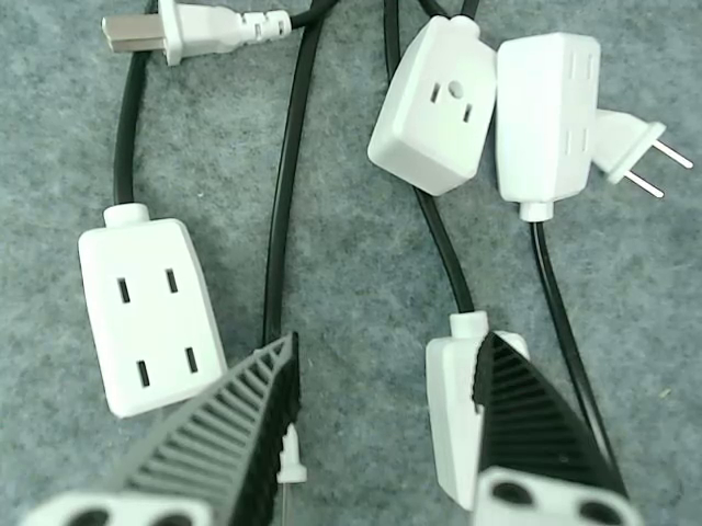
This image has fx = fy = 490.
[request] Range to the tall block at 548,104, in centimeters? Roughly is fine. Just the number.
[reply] 15
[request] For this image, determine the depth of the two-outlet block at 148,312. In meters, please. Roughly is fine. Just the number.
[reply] 0.13
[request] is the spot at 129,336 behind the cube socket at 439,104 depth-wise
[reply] no
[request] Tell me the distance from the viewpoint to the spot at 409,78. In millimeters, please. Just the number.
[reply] 147
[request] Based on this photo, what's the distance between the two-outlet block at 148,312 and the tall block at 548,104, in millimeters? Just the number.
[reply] 130
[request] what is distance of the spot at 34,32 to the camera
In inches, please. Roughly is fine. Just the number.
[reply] 6
